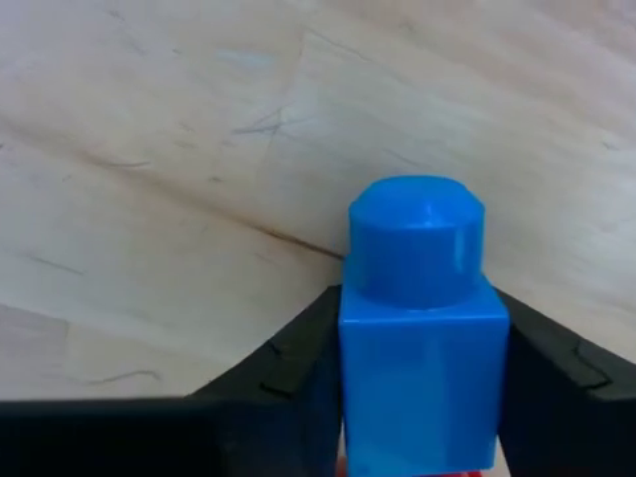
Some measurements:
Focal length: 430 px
Query: The distance from the gripper fingertips to the blue block seen at x=423, y=313 is what? Report lengths in cm. Roughly is fine. Say it as you would aloud.
Result: Three centimetres.
